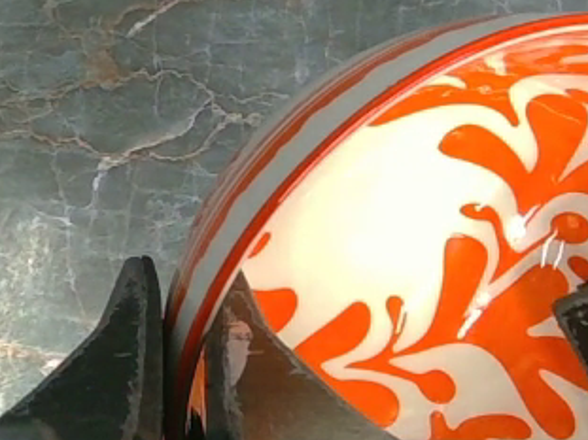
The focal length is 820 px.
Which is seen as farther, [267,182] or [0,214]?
[0,214]

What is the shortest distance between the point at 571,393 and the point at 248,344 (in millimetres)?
103

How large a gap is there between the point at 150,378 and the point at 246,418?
0.017 metres

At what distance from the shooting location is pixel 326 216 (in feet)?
0.543

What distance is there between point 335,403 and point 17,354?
17.8 cm

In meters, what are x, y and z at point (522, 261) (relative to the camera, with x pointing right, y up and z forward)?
(0.048, -0.009, 0.182)

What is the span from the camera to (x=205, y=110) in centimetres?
24.8

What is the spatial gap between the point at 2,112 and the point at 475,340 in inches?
5.37

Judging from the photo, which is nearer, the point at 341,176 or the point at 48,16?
the point at 341,176

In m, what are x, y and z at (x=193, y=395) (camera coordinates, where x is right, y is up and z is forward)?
(-0.011, -0.019, 0.088)

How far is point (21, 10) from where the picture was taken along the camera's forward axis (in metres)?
0.213

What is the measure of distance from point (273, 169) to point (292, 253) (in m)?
0.060

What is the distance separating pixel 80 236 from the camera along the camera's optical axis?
24.0cm

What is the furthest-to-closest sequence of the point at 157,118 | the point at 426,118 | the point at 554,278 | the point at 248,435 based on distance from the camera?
the point at 157,118, the point at 554,278, the point at 426,118, the point at 248,435

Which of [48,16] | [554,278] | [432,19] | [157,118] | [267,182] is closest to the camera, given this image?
[267,182]

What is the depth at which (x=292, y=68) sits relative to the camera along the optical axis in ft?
0.850

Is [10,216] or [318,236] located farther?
[10,216]

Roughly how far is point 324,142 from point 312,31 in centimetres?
16.1

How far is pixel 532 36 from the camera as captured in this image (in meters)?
0.113

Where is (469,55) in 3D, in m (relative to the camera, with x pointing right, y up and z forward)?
(0.023, 0.022, 0.110)

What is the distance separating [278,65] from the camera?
10.08 inches

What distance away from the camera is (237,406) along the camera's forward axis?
0.274 feet

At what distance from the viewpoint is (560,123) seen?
0.530 feet
